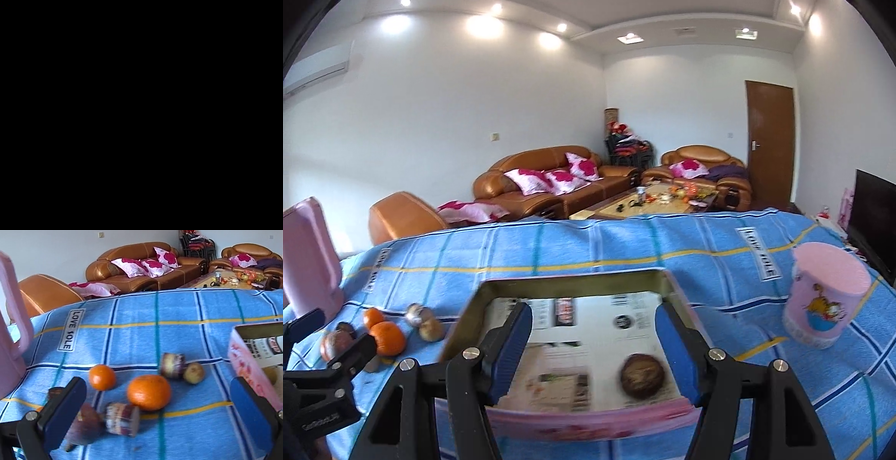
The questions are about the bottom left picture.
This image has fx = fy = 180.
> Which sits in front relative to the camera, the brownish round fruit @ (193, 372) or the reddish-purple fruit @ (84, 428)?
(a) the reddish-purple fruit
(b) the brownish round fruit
a
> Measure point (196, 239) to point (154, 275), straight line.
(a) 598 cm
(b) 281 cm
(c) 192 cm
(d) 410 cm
c
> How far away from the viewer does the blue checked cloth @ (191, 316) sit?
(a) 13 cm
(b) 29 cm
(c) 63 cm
b
